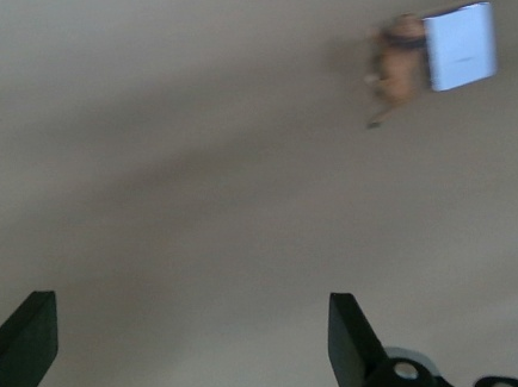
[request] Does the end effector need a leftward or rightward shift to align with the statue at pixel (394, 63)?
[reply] right
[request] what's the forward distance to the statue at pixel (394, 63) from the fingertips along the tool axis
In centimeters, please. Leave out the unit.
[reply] 33.7
